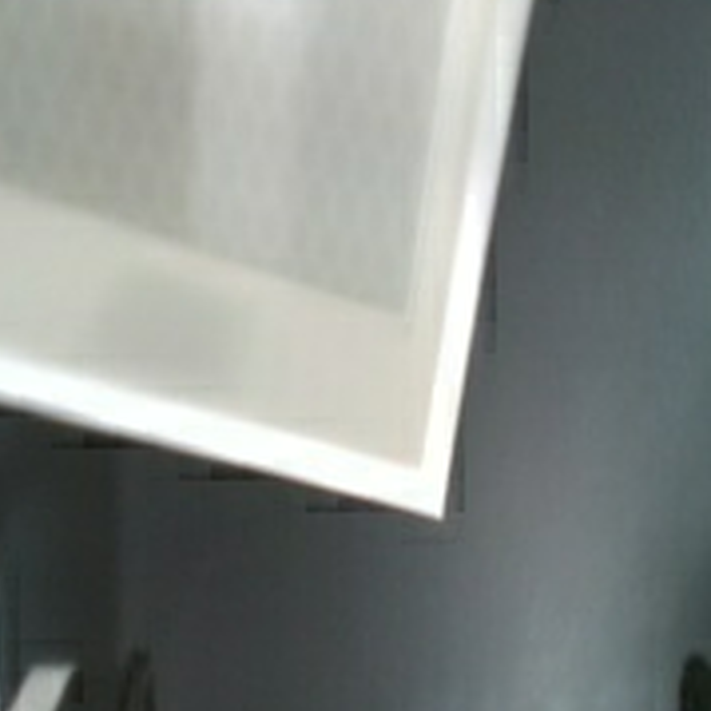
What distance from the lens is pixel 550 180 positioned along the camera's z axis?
14.1 centimetres

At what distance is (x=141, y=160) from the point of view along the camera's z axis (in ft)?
0.46

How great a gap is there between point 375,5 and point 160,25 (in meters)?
0.04

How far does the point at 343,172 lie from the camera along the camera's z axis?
0.463 feet

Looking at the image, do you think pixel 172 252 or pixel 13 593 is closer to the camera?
pixel 172 252

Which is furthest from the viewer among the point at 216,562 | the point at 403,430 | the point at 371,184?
the point at 216,562

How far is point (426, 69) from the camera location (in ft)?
0.45

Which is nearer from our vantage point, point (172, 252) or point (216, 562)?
point (172, 252)

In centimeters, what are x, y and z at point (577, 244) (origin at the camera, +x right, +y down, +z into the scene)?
(5.2, -1.5, 14.5)

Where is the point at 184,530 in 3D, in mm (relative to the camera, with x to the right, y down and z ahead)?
(-44, 26, 164)

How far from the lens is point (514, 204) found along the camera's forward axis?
5.61 inches

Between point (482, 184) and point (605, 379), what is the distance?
7.0cm

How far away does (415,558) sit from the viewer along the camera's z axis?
0.17 metres

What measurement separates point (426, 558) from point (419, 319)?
45 millimetres

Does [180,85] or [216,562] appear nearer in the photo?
[180,85]

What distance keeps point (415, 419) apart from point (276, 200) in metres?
0.04

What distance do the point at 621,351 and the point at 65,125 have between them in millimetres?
131

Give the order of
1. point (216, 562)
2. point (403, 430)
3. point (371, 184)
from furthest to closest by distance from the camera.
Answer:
point (216, 562), point (371, 184), point (403, 430)

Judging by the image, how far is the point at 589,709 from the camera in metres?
0.18

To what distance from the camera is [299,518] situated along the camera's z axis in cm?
16.3

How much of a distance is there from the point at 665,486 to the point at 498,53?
0.10m

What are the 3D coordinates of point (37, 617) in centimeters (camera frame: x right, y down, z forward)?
(-8.5, 4.0, 17.1)

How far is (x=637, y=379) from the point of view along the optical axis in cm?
15.2
